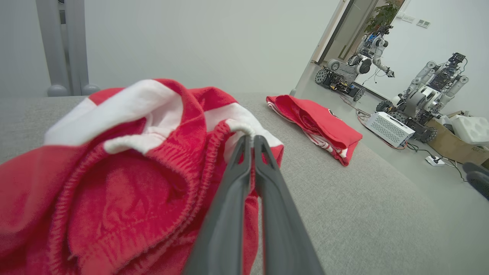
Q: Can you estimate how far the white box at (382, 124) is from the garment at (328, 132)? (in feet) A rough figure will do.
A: 6
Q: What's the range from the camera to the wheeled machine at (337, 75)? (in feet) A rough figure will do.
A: 8
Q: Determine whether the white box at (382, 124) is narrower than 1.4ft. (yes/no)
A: yes
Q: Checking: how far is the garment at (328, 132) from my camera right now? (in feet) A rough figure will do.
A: 1
